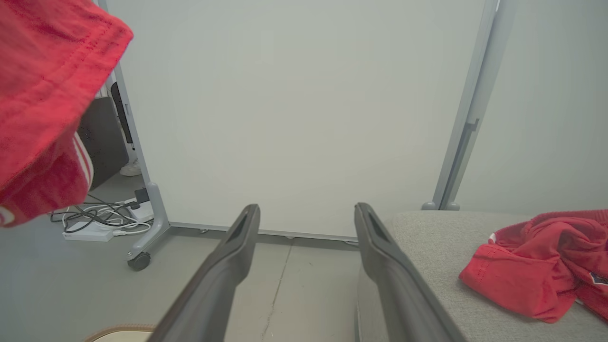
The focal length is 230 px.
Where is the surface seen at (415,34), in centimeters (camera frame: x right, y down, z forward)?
(27.5, -38.4, 56.2)

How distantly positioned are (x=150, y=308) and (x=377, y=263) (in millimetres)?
798

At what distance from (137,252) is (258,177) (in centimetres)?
46.9

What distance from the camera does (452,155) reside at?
682mm

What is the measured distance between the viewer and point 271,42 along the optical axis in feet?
1.968

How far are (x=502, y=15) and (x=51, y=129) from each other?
0.817m

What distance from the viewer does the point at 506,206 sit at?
0.730 meters

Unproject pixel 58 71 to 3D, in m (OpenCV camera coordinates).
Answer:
(-0.106, -0.052, 0.096)

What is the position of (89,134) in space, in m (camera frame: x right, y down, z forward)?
(-1.263, -0.336, 1.339)

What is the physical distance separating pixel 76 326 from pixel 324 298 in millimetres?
677

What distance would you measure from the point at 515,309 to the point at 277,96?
25.59 inches

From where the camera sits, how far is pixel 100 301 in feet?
2.186

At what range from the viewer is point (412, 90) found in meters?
0.618

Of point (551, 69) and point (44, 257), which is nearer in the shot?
point (551, 69)

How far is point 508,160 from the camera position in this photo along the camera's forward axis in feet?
2.184

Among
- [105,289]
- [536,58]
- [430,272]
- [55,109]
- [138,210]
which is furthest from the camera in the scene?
[138,210]

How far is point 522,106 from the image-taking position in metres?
0.599

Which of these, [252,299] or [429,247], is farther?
[252,299]

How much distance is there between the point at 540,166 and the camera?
0.658m

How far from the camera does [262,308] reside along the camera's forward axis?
666mm

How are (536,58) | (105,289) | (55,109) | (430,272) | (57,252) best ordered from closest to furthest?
1. (55,109)
2. (430,272)
3. (536,58)
4. (105,289)
5. (57,252)

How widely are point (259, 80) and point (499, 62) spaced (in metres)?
0.621

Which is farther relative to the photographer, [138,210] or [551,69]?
[138,210]
